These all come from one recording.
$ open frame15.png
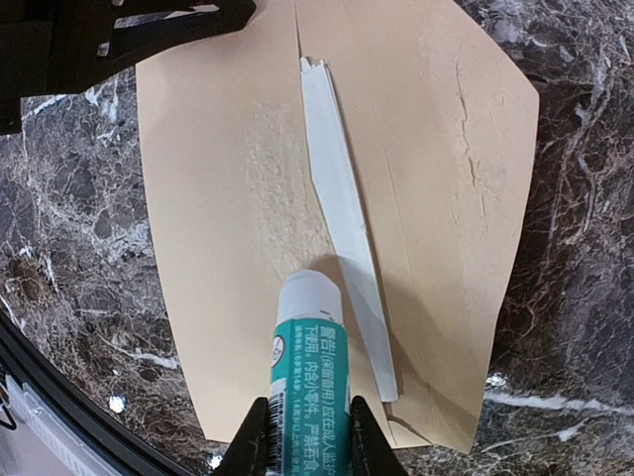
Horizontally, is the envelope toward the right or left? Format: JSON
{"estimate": "left"}
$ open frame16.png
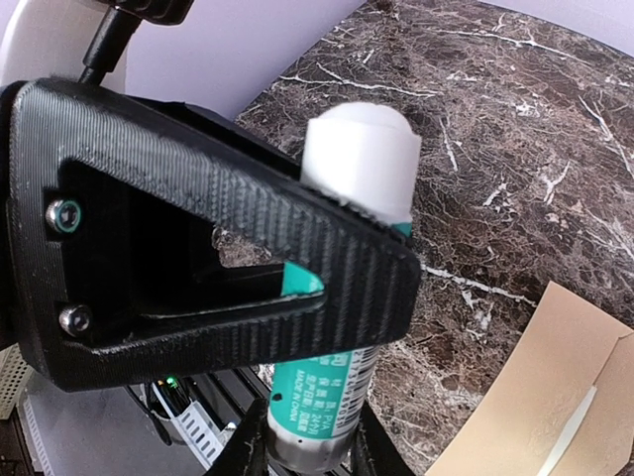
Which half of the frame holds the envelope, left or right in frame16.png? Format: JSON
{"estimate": "right"}
